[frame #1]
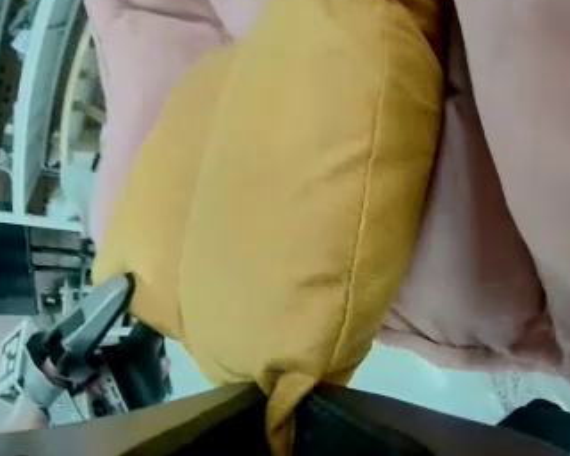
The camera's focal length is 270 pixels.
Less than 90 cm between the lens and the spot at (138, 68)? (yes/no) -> yes
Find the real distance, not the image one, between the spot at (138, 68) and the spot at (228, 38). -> 15.4 cm
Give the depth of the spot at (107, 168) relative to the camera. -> 36.4 cm
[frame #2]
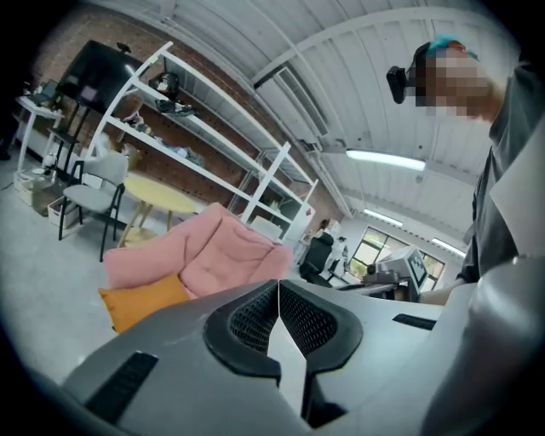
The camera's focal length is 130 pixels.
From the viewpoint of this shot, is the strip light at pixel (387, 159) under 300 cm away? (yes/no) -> yes
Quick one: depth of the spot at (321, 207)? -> 414.2 cm
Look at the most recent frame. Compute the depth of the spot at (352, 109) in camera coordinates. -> 139.2 cm
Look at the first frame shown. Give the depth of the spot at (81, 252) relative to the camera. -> 193.8 cm
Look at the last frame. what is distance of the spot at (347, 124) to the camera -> 170.2 cm
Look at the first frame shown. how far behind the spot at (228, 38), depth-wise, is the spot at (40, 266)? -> 139.4 cm
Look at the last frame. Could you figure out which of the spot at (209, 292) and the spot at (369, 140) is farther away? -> the spot at (369, 140)
